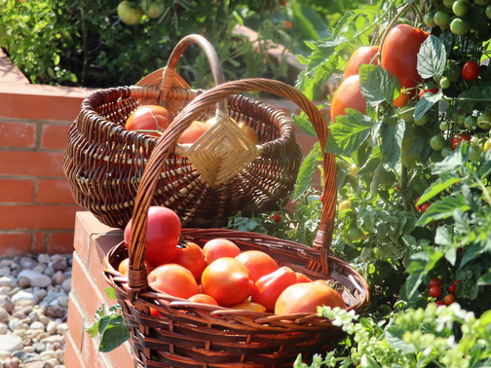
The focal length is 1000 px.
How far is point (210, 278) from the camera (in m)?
1.393
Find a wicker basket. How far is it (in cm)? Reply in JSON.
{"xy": [217, 330], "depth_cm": 126.9}
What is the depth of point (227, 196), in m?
1.720
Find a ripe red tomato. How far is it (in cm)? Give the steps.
Pixel: (403, 55)
Opposite edges: (401, 23), (409, 97)
Size in pixels = √((409 − 401)² + (97 − 23)²) = 74 px
Physical size ≈ 10.2 cm
Depth = focal length × physical size ÷ size in pixels = 1000 × 10.2 ÷ 74 = 137.8 cm
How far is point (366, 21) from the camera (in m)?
1.551
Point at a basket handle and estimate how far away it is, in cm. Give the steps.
Pixel: (170, 142)
Opposite edges: (133, 212), (326, 128)
Size in pixels = √((326 − 133)² + (212 − 128)²) = 210 px
Physical size ≈ 28.0 cm
Depth = focal length × physical size ÷ size in pixels = 1000 × 28.0 ÷ 210 = 133.3 cm
